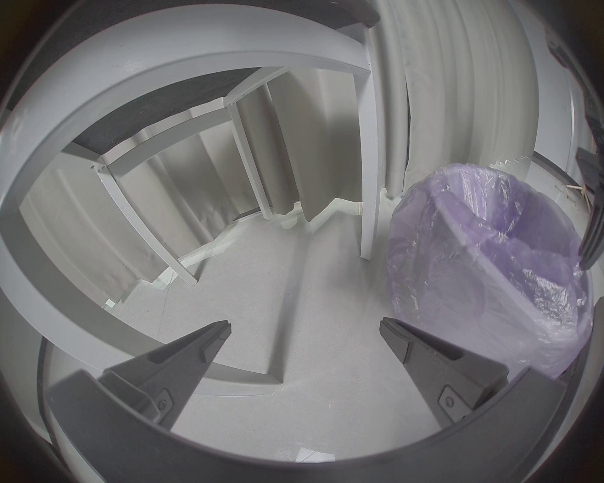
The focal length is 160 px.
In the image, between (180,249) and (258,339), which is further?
(180,249)

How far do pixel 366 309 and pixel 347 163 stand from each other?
393mm

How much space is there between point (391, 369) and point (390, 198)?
0.495 m

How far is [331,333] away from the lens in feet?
0.882

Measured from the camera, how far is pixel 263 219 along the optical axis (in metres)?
0.592

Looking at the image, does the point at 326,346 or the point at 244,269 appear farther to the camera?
the point at 244,269

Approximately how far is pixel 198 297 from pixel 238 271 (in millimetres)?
137

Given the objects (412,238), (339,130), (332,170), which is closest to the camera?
(412,238)

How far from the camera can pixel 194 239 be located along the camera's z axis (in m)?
0.487

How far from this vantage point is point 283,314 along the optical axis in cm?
31.5

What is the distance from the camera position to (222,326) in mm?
85

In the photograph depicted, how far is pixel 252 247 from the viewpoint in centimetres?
49.1

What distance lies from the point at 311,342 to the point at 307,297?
9.1 cm

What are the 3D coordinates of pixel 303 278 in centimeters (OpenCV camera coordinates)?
(0.6, 8.5, 36.7)

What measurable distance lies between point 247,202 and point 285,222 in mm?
164

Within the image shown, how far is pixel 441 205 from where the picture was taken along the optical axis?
108mm

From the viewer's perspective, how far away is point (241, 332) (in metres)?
0.302

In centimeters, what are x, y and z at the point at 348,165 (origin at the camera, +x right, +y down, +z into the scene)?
(13.9, -22.6, 44.6)

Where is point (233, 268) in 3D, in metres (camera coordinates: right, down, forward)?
(-0.192, 0.078, 0.442)

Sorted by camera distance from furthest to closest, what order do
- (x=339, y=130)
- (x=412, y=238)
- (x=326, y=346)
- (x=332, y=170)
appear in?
(x=332, y=170) > (x=339, y=130) > (x=326, y=346) > (x=412, y=238)

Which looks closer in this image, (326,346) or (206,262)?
(326,346)

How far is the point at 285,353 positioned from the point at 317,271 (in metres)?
0.189

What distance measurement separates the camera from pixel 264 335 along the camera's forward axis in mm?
291
